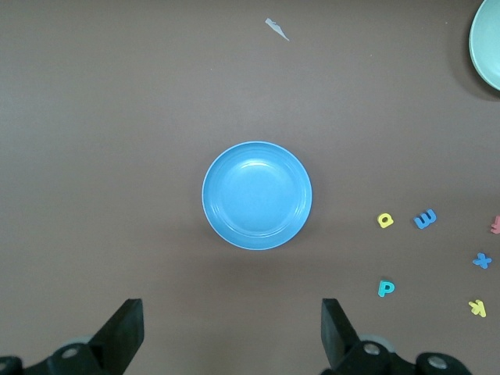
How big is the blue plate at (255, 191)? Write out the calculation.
Actual size ≈ 19.7 cm
Opposite edges: (201, 195), (311, 195)
Apparent size = 311 − 201 = 110 px
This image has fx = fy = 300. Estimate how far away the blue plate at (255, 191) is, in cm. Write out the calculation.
Distance from the camera = focal length × actual size / apparent size = 300 × 19.7 / 110 = 53.7 cm
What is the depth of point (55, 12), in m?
0.545
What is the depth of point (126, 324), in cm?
13.0
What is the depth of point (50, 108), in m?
0.565
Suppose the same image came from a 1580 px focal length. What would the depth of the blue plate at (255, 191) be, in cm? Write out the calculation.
Distance from the camera = focal length × actual size / apparent size = 1580 × 19.7 / 110 = 283.0 cm
